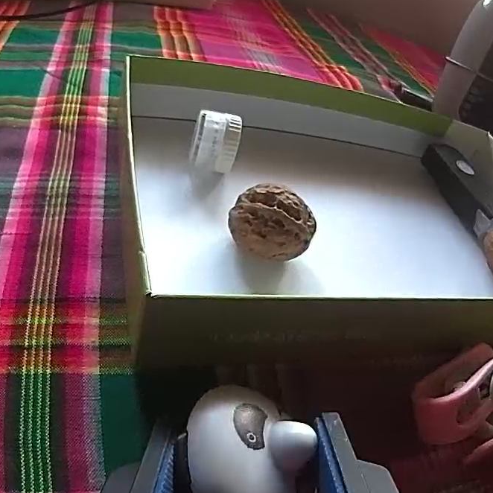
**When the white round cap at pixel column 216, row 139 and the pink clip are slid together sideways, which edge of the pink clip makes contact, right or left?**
Left

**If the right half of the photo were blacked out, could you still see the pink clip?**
No

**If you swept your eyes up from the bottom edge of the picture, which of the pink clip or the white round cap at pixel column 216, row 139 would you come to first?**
The pink clip

